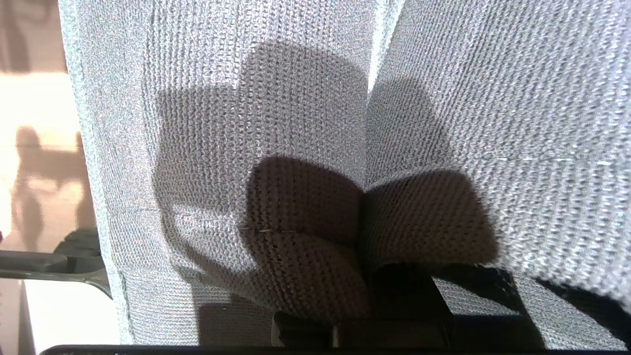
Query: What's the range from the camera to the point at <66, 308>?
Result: 31.2 centimetres
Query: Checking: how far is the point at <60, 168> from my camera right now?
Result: 53.9 centimetres
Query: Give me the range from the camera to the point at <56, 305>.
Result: 31.1 centimetres
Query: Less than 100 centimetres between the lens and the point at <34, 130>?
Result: Yes
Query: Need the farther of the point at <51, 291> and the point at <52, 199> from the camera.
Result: The point at <52, 199>
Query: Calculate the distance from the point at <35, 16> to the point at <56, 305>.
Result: 49.6 centimetres
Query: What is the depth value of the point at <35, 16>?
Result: 52.6 centimetres
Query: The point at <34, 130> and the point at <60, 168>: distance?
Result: 7.7 centimetres
